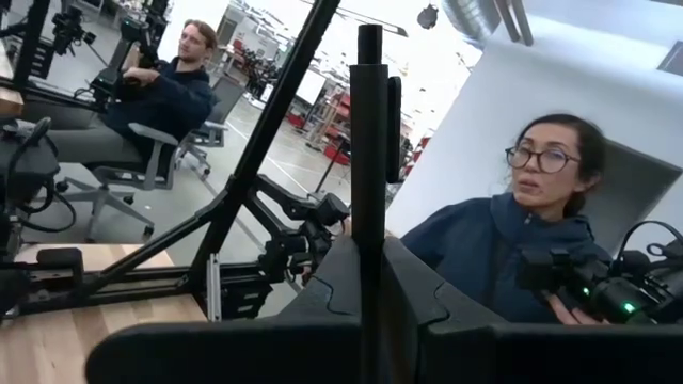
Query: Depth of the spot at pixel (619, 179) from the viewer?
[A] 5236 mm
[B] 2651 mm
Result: B
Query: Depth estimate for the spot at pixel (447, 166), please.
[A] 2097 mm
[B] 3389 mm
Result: B
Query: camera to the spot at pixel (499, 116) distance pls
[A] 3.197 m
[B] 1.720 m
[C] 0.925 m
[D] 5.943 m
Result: A
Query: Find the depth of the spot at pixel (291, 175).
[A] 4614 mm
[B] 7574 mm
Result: A
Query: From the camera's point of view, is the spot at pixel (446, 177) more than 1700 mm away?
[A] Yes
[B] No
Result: A
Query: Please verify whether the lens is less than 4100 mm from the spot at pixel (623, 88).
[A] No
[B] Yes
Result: B
